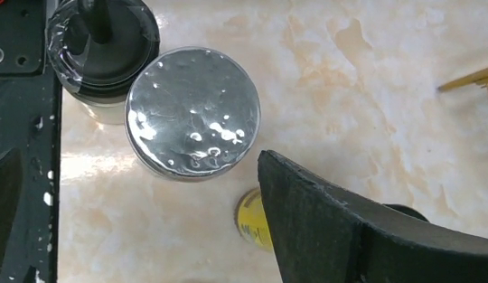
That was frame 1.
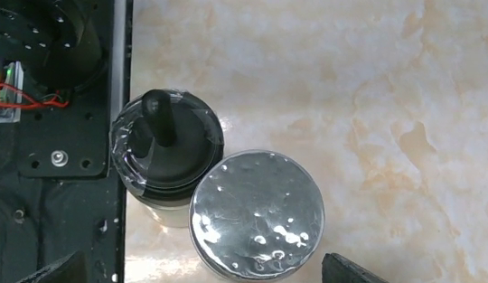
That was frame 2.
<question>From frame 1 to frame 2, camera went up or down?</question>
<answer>up</answer>
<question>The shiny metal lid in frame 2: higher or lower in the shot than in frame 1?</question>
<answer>lower</answer>
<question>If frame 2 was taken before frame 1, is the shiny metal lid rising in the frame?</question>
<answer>yes</answer>
